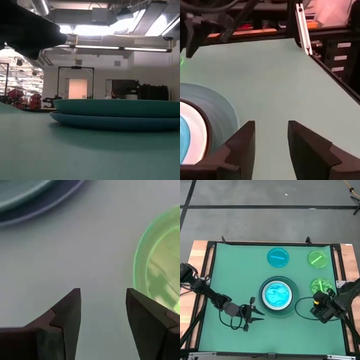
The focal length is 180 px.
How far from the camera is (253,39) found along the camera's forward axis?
577mm

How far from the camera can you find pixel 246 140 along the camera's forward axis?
76mm

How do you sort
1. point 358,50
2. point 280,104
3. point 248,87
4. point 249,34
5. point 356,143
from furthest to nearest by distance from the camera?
1. point 358,50
2. point 249,34
3. point 248,87
4. point 280,104
5. point 356,143

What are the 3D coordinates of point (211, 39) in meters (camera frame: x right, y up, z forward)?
(-0.178, 0.154, 0.544)

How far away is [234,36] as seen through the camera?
0.564 metres

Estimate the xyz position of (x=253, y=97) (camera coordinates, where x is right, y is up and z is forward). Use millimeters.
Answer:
(-30, -13, 333)

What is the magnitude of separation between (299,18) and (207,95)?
0.376 m

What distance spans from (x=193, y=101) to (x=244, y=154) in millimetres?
229

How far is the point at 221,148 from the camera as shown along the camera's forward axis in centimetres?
6.8

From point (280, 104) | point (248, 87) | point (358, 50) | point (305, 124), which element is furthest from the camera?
point (358, 50)

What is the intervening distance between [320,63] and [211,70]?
25.9 centimetres

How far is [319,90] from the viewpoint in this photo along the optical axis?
0.356 metres

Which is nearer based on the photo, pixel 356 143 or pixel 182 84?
pixel 356 143

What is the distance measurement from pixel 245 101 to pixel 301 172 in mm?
245

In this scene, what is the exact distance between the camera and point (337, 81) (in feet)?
1.266

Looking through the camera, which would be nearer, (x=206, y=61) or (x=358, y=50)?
(x=206, y=61)

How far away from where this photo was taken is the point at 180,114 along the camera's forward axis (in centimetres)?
23.9

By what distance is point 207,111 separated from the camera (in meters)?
0.253

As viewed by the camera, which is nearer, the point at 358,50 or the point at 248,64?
the point at 248,64

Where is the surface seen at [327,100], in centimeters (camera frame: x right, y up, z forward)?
(10.0, -1.8, 32.9)

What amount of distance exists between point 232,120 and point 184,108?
75 millimetres

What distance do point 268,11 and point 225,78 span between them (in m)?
0.480

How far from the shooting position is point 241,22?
1.731 ft
